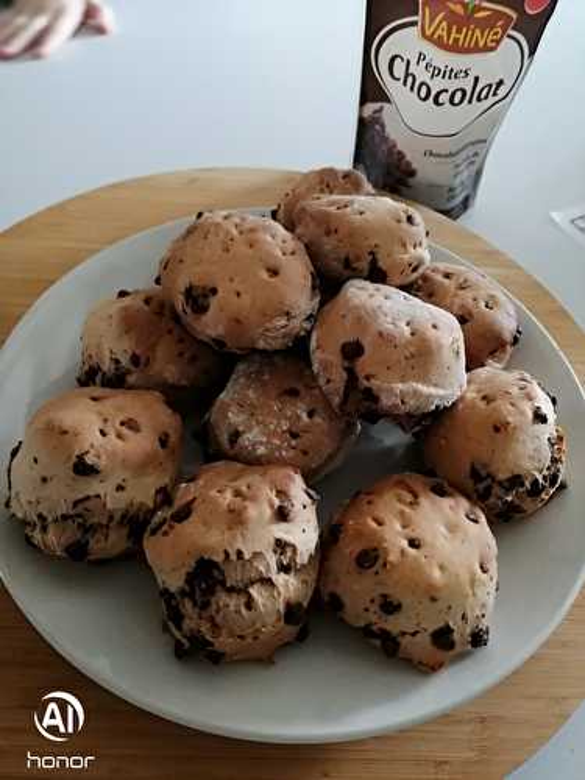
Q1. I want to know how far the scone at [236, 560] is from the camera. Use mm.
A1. 442 millimetres

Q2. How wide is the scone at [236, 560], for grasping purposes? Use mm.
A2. 57 millimetres

